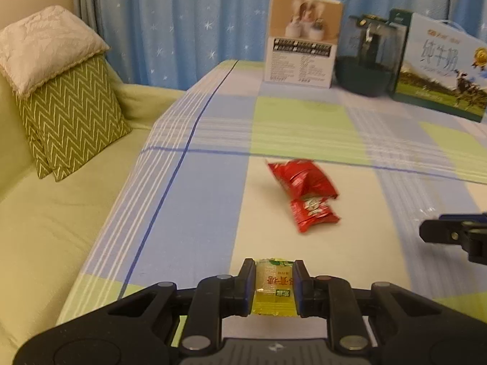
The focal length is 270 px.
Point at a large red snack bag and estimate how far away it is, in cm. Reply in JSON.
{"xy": [302, 181], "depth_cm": 23.2}
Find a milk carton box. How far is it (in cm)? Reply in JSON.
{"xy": [450, 68], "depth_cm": 44.4}
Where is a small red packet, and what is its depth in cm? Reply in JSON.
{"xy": [313, 214], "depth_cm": 22.8}
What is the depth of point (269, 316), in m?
0.171
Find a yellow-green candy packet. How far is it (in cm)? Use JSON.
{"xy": [274, 289], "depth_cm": 13.5}
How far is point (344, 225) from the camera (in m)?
0.239
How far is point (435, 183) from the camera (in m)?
0.301
